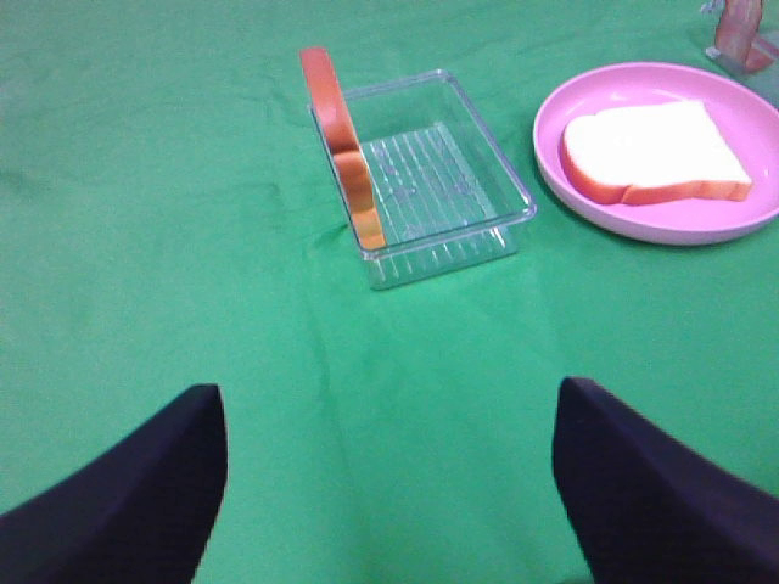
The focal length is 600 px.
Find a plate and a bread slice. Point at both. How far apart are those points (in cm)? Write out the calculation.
Plate: at (745, 118), depth ≈ 52.5 cm
Bread slice: at (634, 155), depth ≈ 49.6 cm
Difference across the image ≈ 11.3 cm
Depth difference = 52.5 - 49.6 = 2.9 cm
Total distance = sqrt(difference across the image^2 + depth difference^2) = sqrt(11.3^2 + 2.9^2) = 11.7 cm
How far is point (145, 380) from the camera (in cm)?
41.5
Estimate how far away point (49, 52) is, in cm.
69.5
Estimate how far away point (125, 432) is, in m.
0.392
